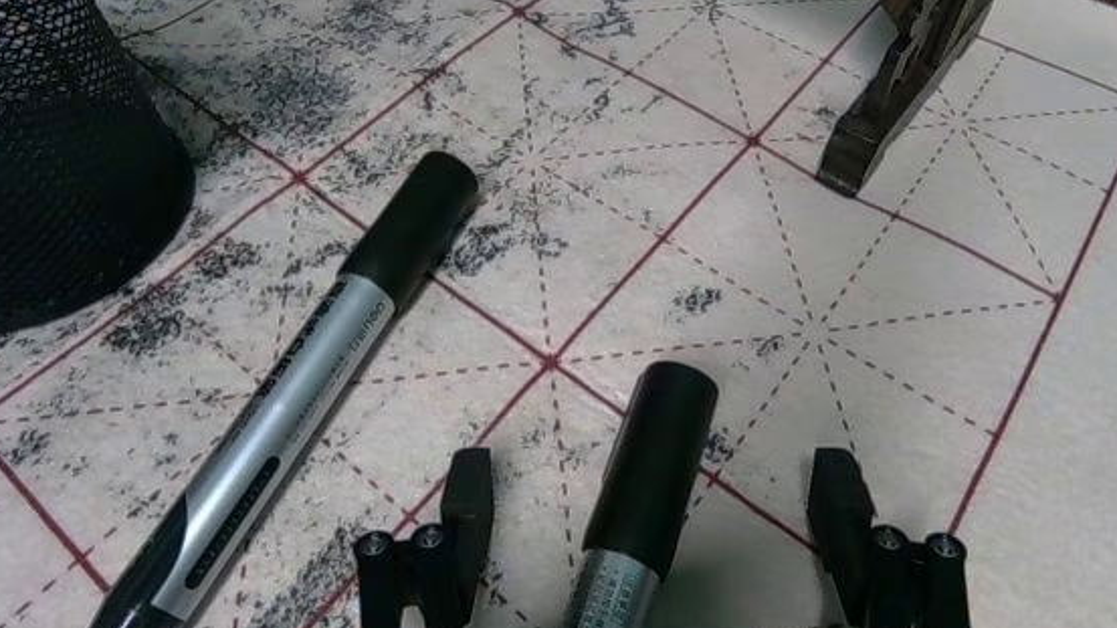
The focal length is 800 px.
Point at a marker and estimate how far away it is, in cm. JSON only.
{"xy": [186, 554], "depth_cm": 15.9}
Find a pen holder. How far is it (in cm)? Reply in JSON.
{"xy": [83, 180], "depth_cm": 19.4}
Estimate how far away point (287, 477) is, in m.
0.183
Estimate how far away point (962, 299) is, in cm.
21.7
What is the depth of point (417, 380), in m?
0.200
